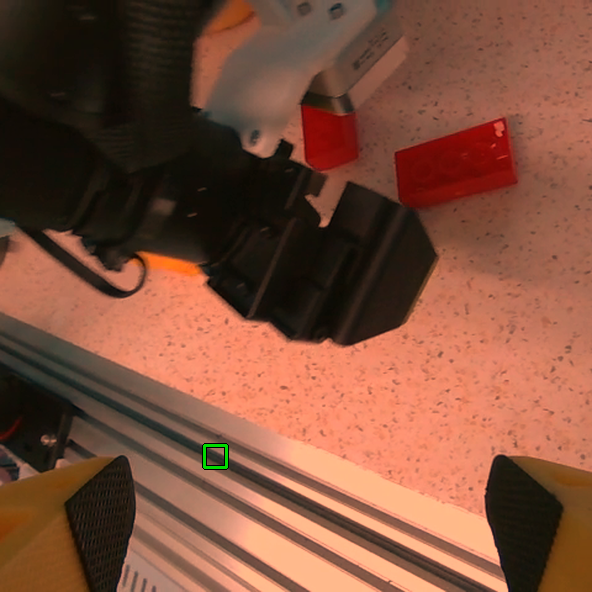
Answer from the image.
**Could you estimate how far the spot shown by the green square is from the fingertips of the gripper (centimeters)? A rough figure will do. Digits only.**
29

